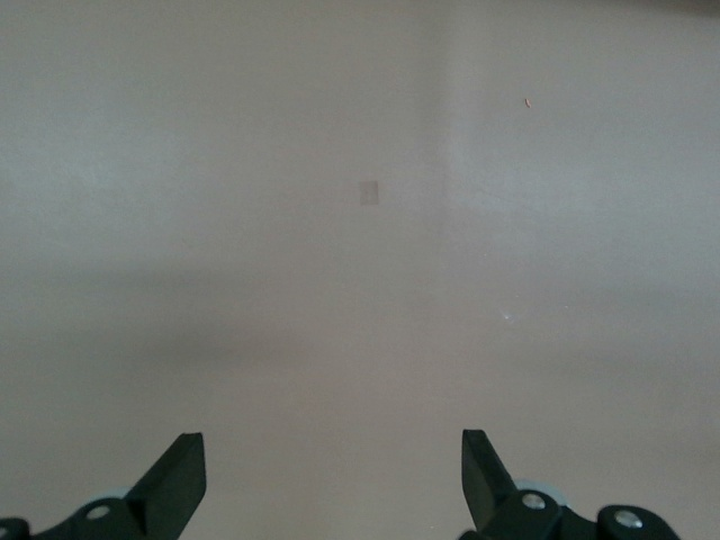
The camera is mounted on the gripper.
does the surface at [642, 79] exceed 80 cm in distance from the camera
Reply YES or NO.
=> NO
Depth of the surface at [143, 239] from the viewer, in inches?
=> around 21.6 in
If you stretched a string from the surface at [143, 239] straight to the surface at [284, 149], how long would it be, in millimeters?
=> around 211 mm
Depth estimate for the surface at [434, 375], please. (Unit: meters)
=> around 0.588 m
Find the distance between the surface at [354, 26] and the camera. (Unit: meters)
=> around 0.527 m
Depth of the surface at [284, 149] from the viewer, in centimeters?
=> around 54.2 cm
